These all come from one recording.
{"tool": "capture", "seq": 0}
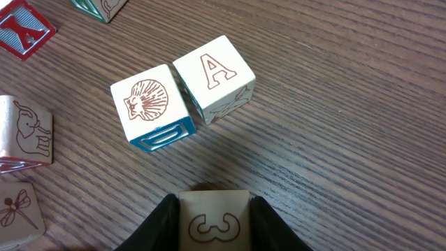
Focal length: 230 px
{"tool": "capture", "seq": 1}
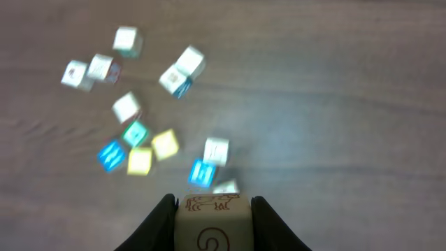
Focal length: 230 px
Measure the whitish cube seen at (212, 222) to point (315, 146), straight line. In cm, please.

27.6cm

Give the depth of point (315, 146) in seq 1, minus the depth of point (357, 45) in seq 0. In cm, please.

17.3cm

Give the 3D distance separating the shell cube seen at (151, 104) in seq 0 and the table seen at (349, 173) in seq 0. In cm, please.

11.1cm

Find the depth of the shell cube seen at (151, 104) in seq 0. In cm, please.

10.4cm

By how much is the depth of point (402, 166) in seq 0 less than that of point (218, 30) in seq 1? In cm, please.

23.4cm

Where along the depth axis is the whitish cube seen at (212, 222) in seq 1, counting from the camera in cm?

8.1cm

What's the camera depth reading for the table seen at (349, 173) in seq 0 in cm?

12.5cm

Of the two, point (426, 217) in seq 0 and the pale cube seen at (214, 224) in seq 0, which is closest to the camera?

the pale cube seen at (214, 224) in seq 0

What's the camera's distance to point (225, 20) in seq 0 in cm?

15.5cm

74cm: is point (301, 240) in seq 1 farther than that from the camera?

no

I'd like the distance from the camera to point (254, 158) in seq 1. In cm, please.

32.6cm

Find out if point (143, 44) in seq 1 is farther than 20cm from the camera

yes

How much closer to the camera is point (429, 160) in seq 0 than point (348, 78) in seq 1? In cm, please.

20.5cm

